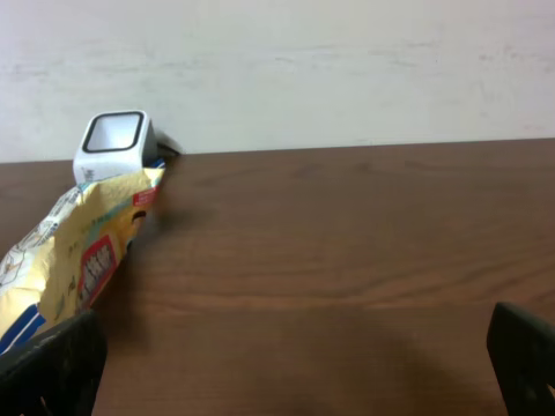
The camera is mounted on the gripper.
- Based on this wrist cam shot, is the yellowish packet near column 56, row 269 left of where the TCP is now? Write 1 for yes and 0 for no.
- 1
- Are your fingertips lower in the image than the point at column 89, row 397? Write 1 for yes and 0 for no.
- 0.
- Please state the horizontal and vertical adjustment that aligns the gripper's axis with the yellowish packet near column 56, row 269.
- Left by 15.2 cm and down by 6.6 cm.
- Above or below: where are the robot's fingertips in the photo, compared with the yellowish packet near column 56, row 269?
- Below.
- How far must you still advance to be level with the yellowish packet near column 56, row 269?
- 12.9 cm.
